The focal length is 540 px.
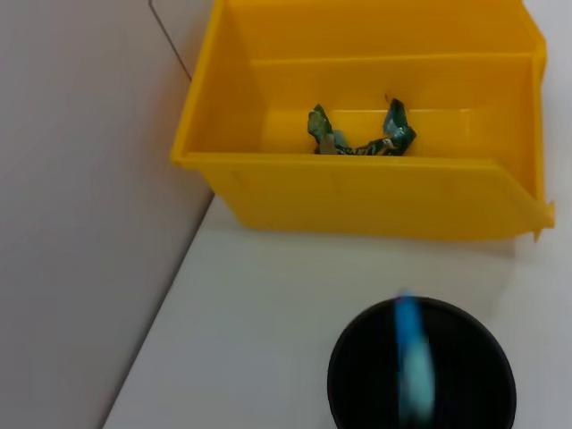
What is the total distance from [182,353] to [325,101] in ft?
0.75

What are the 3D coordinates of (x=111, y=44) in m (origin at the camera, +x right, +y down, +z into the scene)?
(-0.095, -0.097, 0.309)

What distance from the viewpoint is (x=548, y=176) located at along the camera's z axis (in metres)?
0.40

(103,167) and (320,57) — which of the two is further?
(320,57)

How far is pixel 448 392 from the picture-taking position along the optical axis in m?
0.32

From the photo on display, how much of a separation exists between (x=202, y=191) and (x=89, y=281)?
0.13 metres

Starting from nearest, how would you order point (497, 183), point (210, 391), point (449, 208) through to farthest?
point (497, 183)
point (449, 208)
point (210, 391)

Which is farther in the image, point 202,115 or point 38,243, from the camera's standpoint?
point 202,115

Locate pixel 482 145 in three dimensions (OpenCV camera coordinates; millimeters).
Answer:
(154, -54, 417)

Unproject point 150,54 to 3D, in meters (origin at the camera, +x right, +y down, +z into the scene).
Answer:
(-0.081, -0.101, 0.343)

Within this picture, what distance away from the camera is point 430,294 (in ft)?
1.24

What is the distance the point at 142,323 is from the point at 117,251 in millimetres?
72

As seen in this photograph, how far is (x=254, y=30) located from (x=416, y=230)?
18.4cm

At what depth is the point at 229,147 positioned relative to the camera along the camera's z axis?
0.40 m

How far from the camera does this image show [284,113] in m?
0.47

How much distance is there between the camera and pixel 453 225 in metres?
0.36

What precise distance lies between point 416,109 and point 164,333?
10.46 inches

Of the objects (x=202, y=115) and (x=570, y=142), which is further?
(x=570, y=142)

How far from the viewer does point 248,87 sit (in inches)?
16.78

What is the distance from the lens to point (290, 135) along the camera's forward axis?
46.1cm

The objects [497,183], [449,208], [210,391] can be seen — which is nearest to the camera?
[497,183]

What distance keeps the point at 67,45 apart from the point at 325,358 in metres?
0.25

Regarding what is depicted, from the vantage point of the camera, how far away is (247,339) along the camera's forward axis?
1.286 ft
